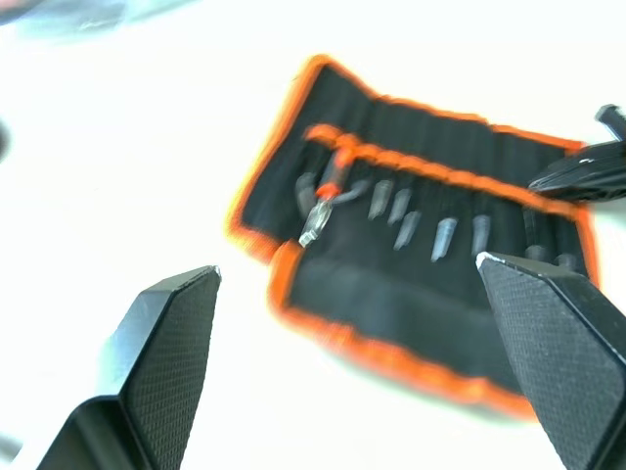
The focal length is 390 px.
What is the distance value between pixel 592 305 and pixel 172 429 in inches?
3.10

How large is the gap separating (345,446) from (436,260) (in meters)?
0.103

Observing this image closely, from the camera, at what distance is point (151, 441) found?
0.064 metres

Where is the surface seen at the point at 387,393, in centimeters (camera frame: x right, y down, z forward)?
(3.3, 7.0, 16.9)

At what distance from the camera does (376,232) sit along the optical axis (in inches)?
8.36

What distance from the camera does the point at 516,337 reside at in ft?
0.276

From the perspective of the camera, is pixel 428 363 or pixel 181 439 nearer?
pixel 181 439

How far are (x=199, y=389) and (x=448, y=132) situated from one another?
0.240 meters

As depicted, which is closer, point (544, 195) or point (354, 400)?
point (354, 400)

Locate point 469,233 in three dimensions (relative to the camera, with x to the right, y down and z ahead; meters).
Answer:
(0.090, 0.000, 0.222)

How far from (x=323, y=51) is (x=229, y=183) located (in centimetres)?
15.4

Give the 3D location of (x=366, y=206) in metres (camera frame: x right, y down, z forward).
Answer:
(0.030, -0.016, 0.222)

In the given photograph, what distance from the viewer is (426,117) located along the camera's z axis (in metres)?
0.273

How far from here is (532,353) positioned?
0.257 feet

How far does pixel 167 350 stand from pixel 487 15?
1.382 feet

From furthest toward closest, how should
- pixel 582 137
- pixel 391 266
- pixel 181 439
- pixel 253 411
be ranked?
1. pixel 582 137
2. pixel 391 266
3. pixel 253 411
4. pixel 181 439

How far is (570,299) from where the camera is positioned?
6.8 cm

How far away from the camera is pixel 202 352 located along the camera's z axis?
9.0 centimetres

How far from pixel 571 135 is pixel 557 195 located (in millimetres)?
69

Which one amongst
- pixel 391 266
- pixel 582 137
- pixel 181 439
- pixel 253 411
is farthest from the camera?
pixel 582 137

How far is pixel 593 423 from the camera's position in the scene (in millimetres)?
61

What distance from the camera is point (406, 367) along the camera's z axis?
0.167m

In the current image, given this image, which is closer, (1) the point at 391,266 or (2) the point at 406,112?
(1) the point at 391,266
